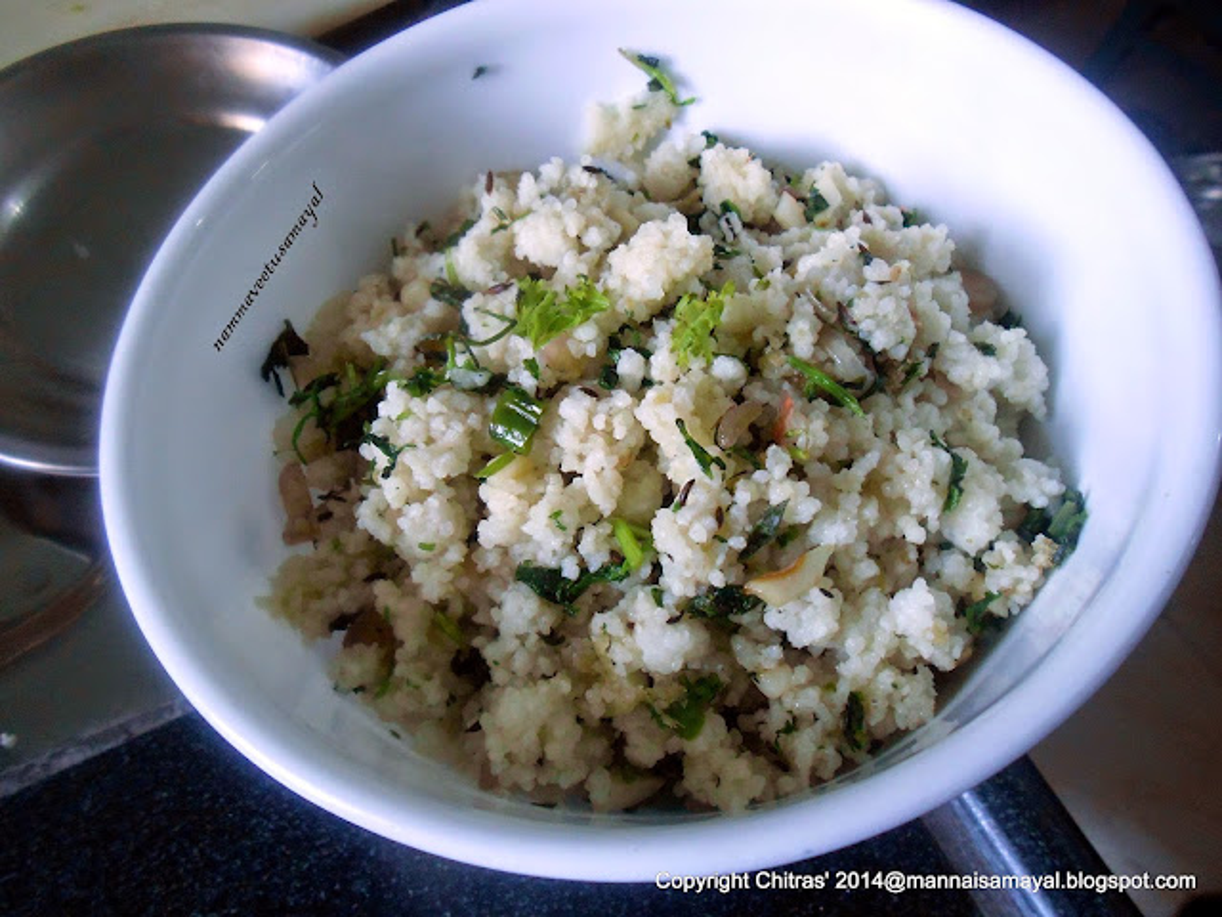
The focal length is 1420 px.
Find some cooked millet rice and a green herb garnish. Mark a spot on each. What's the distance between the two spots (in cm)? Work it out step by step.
Cooked millet rice: pixel (640, 470), depth ≈ 22.2 cm
Green herb garnish: pixel (566, 587), depth ≈ 22.0 cm
Gap across the image ≈ 2.2 cm
Depth gap = 22.2 - 22.0 = 0.2 cm
Total distance = √(gap across the image² + depth gap²) = √(2.2² + 0.2²) = 2.2 cm
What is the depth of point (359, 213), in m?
0.261
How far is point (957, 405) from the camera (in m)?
0.233
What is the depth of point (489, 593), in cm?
22.6
